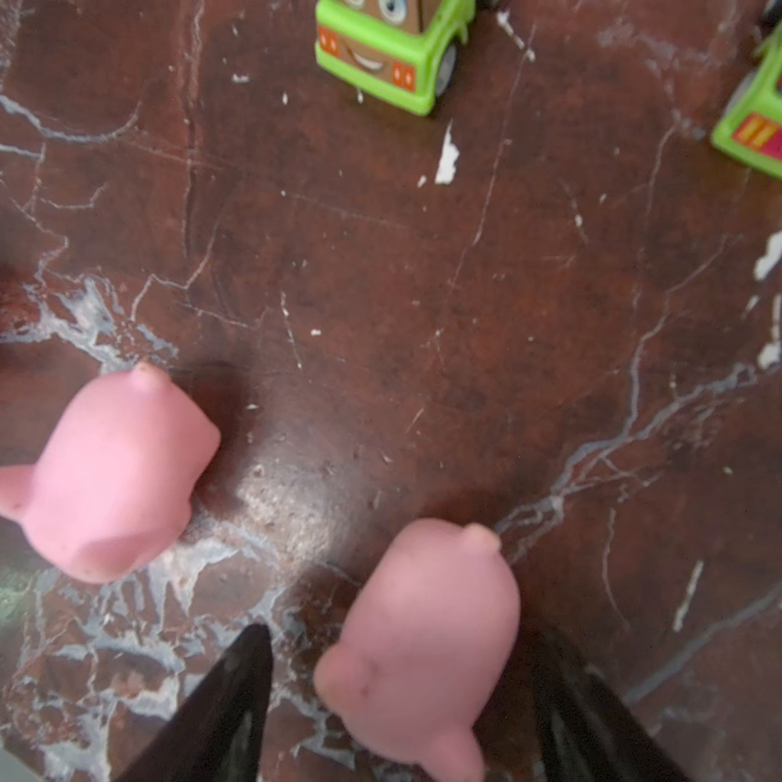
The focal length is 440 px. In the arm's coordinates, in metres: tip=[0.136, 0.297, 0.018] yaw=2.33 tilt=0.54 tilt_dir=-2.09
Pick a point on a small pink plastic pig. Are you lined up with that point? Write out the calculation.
Small pink plastic pig: at (408, 674)
Going straight down, the gripper lands at: (389, 646)
Offset right in the image ≈ 0.006 m
Offset up in the image ≈ 0.002 m
Image right, in the arm's axes = (cos(yaw), sin(yaw)) = (cos(2.33), sin(2.33)) = (-0.688, 0.725)
Image up, in the arm's axes = (-sin(yaw), cos(yaw)) = (-0.725, -0.688)
Move = offset right × image right + offset up × image up = 0.006 × (-0.688, 0.725) + 0.002 × (-0.725, -0.688) = (-0.006, 0.003) m
Goal = tip + move = (0.136, 0.297) + (-0.006, 0.003) = (0.130, 0.300) m
Distance to move = √((-0.006)² + 0.003²) = 0.007 m
Lined up (within 0.02 m)? 0.007 < 0.02, so yes
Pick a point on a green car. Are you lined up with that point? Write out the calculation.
Green car: at (387, 44)
Going straight down, the gripper lands at: (389, 646)
Offset right in the image ≈ 0.003 m
Offset up in the image ≈ 0.116 m
Image right, in the arm's axes = (cos(yaw), sin(yaw)) = (cos(2.33), sin(2.33)) = (-0.688, 0.725)
Image up, in the arm's axes = (-sin(yaw), cos(yaw)) = (-0.725, -0.688)
Move = offset right × image right + offset up × image up = 0.003 × (-0.688, 0.725) + 0.116 × (-0.725, -0.688) = (-0.086, -0.078) m
Goal = tip + move = (0.136, 0.297) + (-0.086, -0.078) = (0.050, 0.219) m
Distance to move = √((-0.086)² + (-0.078)²) = 0.116 m
Lined up (within 0.02 m)? 0.116 ≥ 0.02, so no
